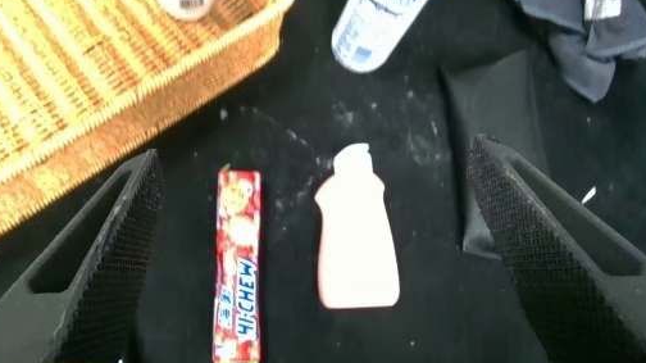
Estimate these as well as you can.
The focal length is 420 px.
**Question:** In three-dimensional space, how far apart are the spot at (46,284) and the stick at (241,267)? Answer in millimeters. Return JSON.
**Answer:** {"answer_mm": 199}

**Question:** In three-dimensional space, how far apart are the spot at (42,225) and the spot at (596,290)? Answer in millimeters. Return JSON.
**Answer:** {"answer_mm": 299}

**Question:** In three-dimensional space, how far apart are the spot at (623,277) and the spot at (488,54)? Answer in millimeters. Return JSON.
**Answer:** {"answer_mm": 362}

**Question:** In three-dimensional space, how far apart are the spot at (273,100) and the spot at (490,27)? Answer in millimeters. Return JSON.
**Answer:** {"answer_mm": 231}

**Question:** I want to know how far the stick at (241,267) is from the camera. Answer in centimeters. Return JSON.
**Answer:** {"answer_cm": 27.0}

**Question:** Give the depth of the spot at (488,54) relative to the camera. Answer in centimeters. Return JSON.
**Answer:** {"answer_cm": 40.0}

